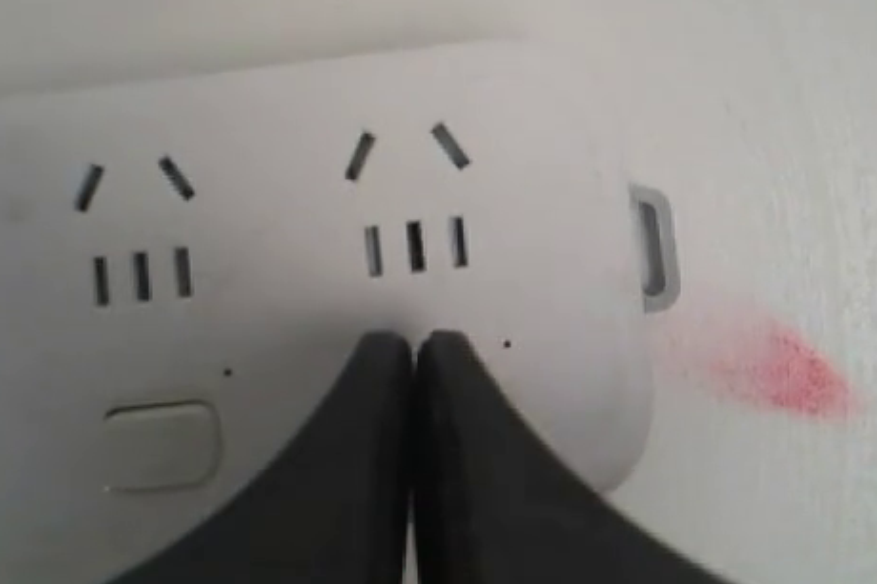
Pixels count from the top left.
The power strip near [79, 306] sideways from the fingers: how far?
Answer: Left by 5.0 centimetres.
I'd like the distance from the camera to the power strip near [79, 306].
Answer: 14.4 centimetres.
